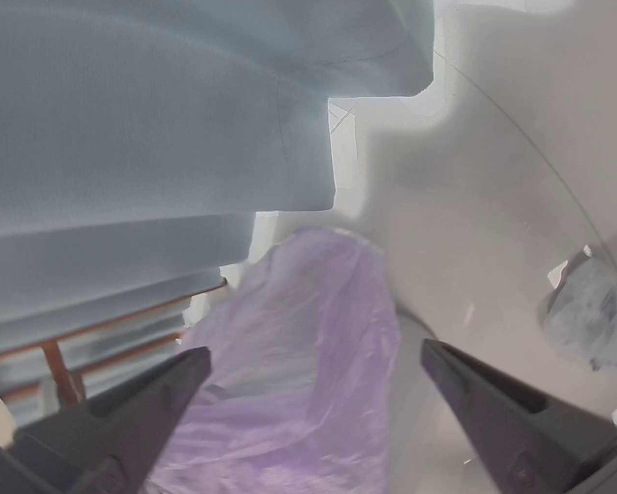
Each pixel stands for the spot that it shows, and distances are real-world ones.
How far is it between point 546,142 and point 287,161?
0.266m

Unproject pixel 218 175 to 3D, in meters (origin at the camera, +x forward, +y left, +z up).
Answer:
(0.190, 0.073, 0.056)

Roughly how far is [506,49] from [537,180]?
0.482 feet

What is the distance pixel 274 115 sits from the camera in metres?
0.225

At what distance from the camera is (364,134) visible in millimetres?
303

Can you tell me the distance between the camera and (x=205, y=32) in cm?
14.1

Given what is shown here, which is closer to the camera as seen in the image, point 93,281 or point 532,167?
point 532,167

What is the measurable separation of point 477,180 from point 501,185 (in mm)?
27

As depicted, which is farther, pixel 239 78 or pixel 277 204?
pixel 277 204

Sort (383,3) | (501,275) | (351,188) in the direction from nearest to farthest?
(383,3) < (501,275) < (351,188)

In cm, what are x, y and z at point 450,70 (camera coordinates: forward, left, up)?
(21.9, -16.0, 19.7)

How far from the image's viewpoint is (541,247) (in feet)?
0.642

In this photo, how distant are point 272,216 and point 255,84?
0.823 ft

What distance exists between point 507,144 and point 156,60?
12.67 inches

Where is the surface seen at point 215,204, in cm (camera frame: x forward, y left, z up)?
(19.5, 7.6, 3.4)

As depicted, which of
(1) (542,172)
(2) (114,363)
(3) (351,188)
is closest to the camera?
(1) (542,172)

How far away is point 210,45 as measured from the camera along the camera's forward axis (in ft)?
0.519

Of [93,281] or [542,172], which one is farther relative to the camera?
[93,281]

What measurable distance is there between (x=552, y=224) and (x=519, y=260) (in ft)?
0.168

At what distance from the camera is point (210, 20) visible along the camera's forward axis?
128mm

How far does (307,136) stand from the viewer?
0.853 ft

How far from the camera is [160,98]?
0.146 metres

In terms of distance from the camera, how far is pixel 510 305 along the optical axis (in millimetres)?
224
